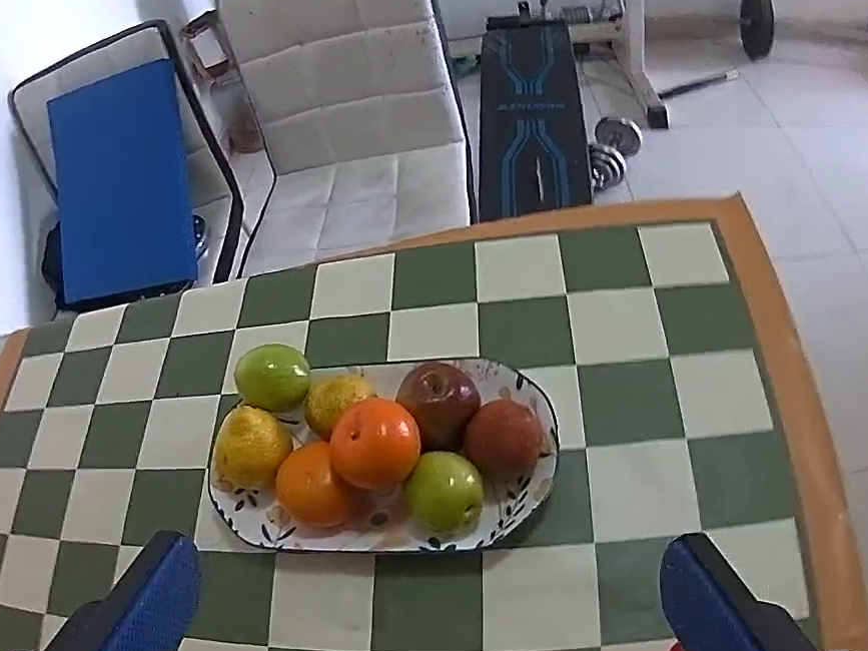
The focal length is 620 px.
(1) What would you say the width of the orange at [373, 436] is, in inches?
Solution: About 2.3 in
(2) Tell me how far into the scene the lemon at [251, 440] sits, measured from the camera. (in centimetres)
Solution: About 44.0 cm
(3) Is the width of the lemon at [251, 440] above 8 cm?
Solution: No
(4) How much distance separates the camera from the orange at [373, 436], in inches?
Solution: About 15.6 in
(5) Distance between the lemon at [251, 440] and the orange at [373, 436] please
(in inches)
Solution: About 4.1 in
